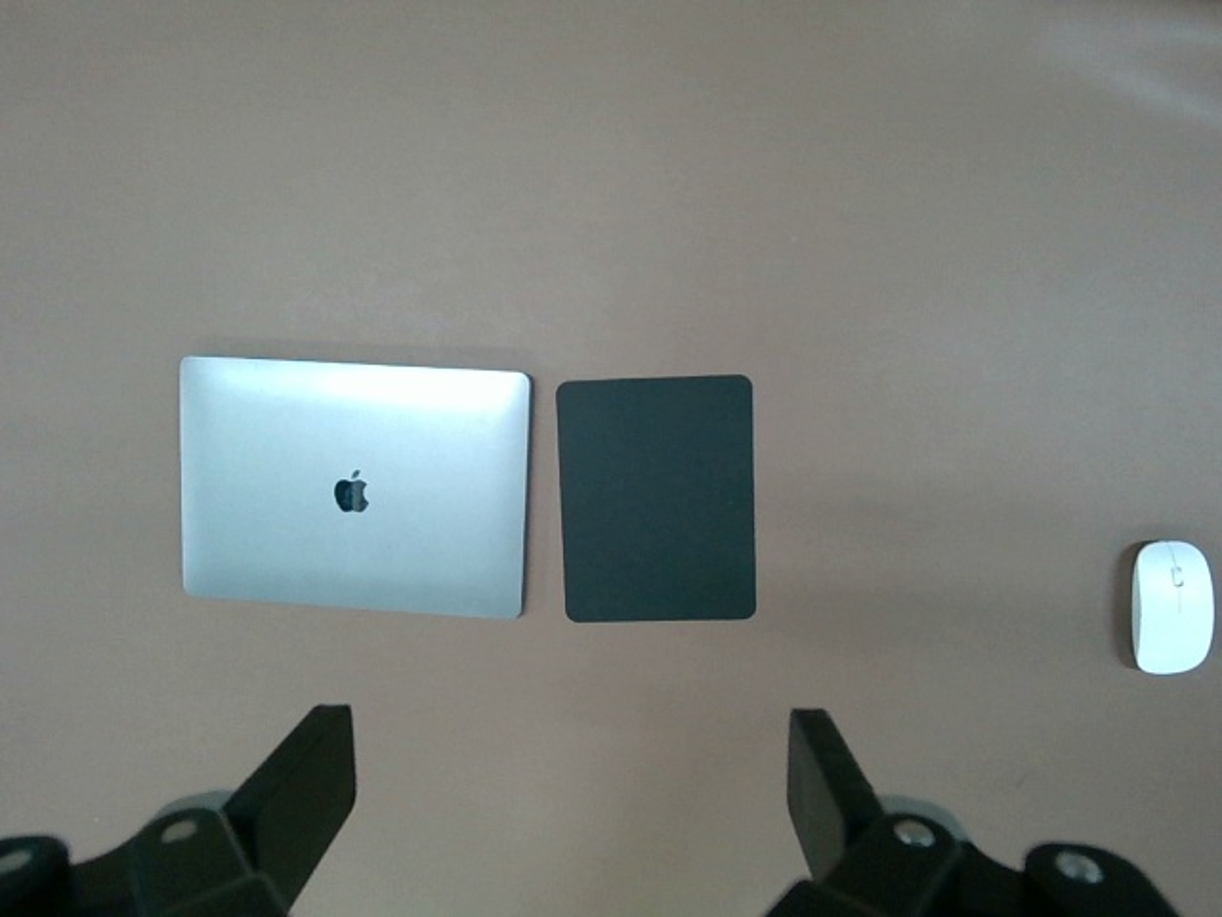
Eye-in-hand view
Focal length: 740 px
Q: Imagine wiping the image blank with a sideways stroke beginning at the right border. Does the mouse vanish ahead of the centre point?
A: yes
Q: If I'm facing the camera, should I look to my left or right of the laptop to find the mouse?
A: left
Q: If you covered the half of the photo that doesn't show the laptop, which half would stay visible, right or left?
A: left
